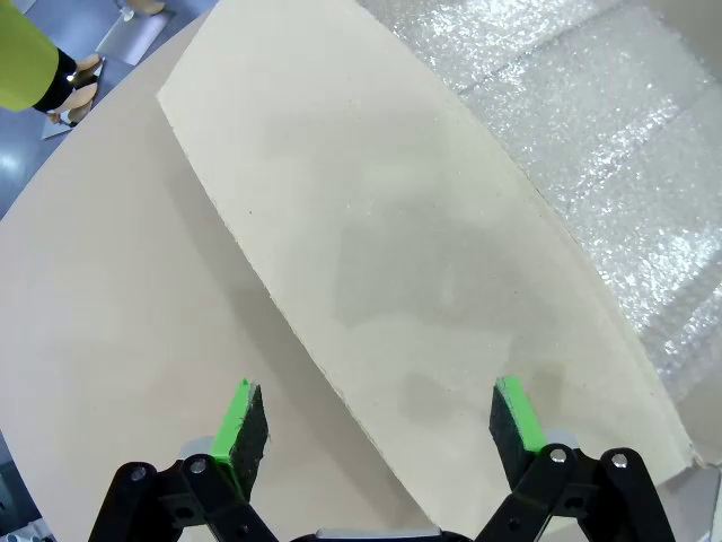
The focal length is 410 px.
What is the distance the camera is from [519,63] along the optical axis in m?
0.23

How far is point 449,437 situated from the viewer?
16.8cm

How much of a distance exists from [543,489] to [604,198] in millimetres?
197

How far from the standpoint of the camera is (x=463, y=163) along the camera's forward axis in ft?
0.49

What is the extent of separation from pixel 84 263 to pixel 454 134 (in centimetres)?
29.4

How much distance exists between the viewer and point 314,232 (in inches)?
7.27

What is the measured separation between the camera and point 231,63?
7.75 inches

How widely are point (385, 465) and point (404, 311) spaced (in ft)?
0.40

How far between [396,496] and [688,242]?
0.25 meters

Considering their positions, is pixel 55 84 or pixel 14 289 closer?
pixel 14 289

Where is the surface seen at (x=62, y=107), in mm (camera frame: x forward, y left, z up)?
(1326, 1286, 733)

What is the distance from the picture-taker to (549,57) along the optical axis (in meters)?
0.23

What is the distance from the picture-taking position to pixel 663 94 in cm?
21.3

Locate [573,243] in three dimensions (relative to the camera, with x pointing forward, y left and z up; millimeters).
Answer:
(134, -77, 12)

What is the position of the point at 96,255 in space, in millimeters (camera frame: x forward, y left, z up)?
(278, 209, 17)

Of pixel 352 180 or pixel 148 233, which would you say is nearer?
pixel 352 180

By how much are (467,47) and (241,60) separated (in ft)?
0.47

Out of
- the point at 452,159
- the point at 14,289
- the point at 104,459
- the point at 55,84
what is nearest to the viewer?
the point at 452,159

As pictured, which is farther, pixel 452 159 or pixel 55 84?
pixel 55 84

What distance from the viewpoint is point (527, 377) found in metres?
0.15

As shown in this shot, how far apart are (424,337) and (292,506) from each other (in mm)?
162

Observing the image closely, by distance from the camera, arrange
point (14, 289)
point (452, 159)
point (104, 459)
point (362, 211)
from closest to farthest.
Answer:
point (452, 159) < point (362, 211) < point (104, 459) < point (14, 289)

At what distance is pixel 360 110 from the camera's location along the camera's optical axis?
164mm
